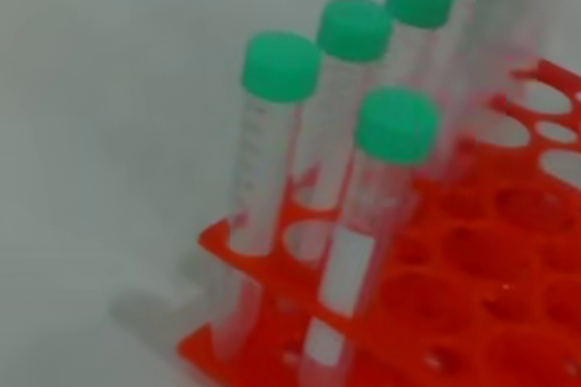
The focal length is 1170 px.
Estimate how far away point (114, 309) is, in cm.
40.2
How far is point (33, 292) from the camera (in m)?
0.40
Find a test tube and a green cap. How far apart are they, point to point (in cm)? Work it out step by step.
Test tube: at (282, 62), depth ≈ 30.8 cm
Green cap: at (397, 121), depth ≈ 29.4 cm
Gap across the image ≈ 3.3 cm
Depth gap = 30.8 - 29.4 = 1.4 cm
Total distance = sqrt(gap across the image^2 + depth gap^2) = sqrt(3.3^2 + 1.4^2) = 3.6 cm
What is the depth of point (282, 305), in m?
0.39
